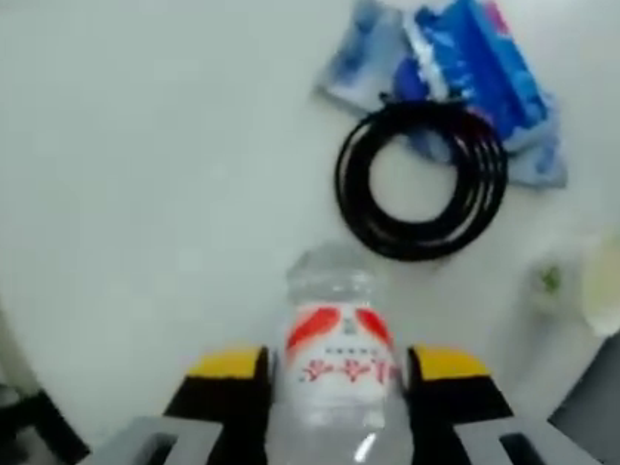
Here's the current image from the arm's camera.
In the actual world, the point at (126,175) is how far from the point at (169,163)?
=> 0.041 metres
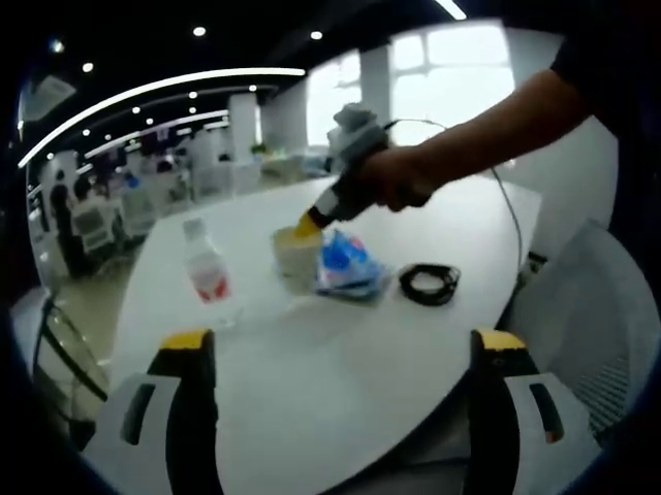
In the actual world, the point at (274,425) is how far from the point at (179,272)?
=> 0.426 metres
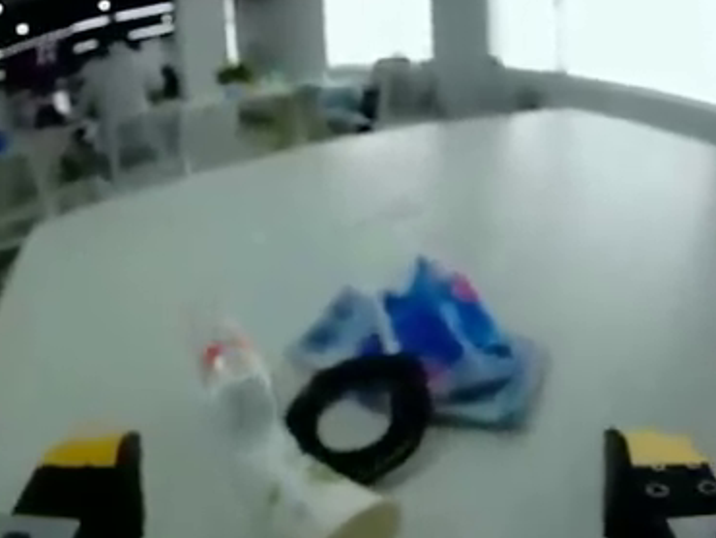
In the actual world, the point at (229,482) is how far from the point at (519,59)?
=> 3.054 metres
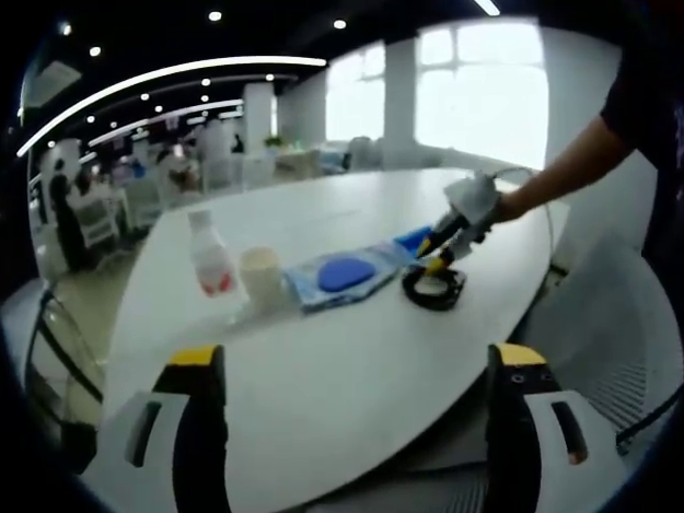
In the actual world, the point at (164,288) is how far from the point at (351,73)?
=> 4.455 metres
